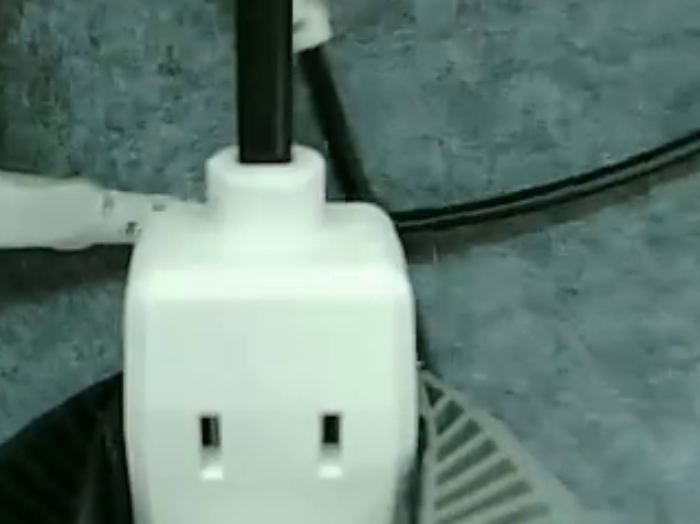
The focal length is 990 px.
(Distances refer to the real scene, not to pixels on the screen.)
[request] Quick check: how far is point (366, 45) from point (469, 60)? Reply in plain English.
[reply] Measured in 3D, the distance from point (366, 45) to point (469, 60) is 1.7 cm.
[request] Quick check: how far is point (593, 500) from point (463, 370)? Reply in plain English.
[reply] Measured in 3D, the distance from point (593, 500) to point (463, 370) is 2.8 cm.
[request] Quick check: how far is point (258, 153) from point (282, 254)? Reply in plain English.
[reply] Measured in 3D, the distance from point (258, 153) to point (282, 254) is 1.1 cm.
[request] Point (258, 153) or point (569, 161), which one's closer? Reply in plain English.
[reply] Measured from the camera, the closer of point (569, 161) and point (258, 153) is point (258, 153).
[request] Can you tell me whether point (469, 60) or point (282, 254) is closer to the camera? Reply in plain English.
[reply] Comparing point (469, 60) and point (282, 254), the smaller distance from the camera belongs to point (282, 254).
